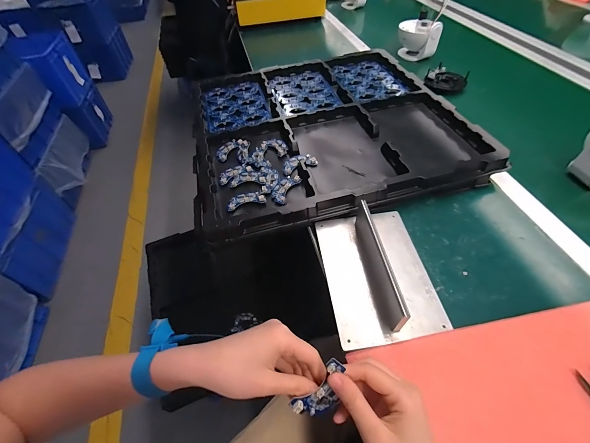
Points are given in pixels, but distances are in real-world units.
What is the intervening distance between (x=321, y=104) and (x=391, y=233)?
14.39 inches

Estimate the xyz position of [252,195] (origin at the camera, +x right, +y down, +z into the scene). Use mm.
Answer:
(-72, -43, 472)

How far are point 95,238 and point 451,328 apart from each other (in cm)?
152.9

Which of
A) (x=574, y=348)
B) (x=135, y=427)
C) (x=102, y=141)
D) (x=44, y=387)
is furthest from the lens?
(x=102, y=141)

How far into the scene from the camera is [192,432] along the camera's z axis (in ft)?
2.922

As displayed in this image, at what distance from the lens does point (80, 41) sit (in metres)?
2.070

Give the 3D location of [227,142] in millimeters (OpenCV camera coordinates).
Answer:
(-137, -162, 569)

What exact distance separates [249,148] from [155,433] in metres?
0.937

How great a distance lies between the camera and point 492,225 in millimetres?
448

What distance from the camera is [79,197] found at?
4.790 feet

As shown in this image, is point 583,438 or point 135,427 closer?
point 583,438

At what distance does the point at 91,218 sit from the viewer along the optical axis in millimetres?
1364

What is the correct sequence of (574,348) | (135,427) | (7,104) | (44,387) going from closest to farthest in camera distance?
1. (44,387)
2. (574,348)
3. (135,427)
4. (7,104)

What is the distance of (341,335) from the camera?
344 mm

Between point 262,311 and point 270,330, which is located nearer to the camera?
point 270,330

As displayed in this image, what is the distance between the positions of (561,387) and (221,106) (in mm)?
734

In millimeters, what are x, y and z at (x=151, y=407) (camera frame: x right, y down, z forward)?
(-460, 597, 894)

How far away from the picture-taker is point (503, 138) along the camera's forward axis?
59.0 cm

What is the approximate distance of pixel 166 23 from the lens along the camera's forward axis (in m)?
1.583

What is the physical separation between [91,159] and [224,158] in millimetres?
1609

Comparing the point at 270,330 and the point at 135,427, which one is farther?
the point at 135,427

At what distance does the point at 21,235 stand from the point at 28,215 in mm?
97

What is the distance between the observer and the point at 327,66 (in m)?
0.725
